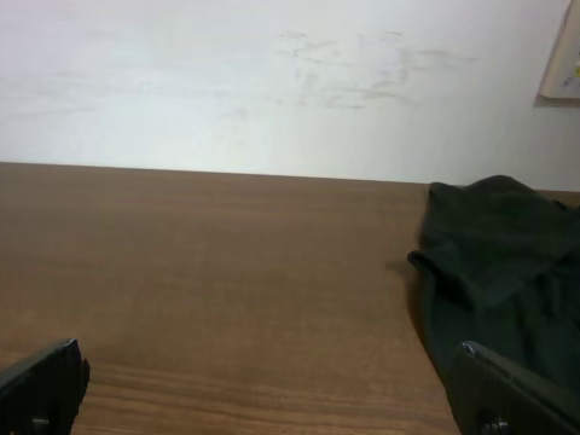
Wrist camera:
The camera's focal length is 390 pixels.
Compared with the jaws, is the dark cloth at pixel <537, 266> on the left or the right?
Right.
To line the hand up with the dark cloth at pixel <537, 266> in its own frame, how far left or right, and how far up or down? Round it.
Right: 28 cm; down: 14 cm.
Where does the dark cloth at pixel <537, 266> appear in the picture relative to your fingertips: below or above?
Above.
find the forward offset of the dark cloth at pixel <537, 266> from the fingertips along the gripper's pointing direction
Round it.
About 28 cm.
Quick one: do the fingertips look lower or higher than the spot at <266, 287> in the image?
Lower.
